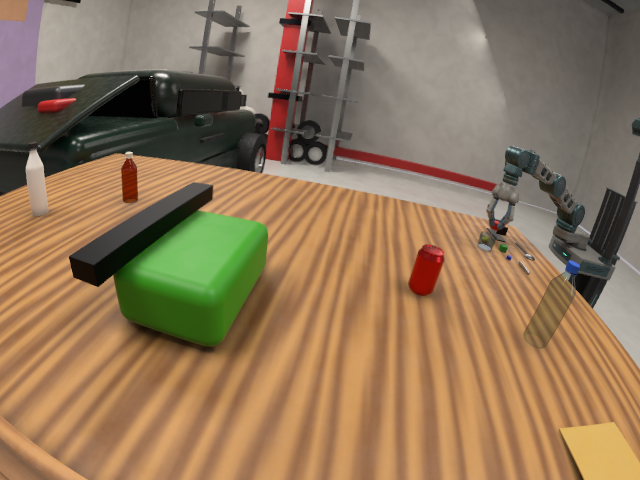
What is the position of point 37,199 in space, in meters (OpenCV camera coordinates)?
(-0.939, -0.135, 0.788)

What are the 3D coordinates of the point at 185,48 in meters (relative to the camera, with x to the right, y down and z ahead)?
(-3.222, -4.587, 6.392)

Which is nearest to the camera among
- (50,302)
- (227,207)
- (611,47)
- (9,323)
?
(9,323)

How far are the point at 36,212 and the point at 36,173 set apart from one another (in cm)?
13.5

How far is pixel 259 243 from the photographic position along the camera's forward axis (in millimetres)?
669

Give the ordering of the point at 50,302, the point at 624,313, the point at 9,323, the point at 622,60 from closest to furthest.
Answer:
the point at 9,323 → the point at 50,302 → the point at 624,313 → the point at 622,60

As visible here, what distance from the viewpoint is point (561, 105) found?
5737 mm

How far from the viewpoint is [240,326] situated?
590 millimetres

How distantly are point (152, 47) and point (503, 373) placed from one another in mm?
9034

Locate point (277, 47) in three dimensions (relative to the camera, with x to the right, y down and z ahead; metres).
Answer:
(-0.931, -4.218, 6.227)

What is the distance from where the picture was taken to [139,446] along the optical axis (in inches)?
12.72

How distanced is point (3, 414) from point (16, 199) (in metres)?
1.065

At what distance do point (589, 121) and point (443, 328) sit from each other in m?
8.715

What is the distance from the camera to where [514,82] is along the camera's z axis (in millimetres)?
5778

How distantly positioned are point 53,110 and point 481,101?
735.2 centimetres

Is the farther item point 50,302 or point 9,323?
point 50,302

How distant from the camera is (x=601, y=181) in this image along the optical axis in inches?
213.17

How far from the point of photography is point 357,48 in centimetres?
604.9

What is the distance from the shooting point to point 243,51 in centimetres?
633.0

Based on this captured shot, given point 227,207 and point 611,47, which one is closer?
point 227,207

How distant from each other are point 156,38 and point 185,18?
93.5 cm

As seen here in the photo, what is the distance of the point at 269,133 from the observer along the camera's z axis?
5.685 metres

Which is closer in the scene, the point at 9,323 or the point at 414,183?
the point at 9,323
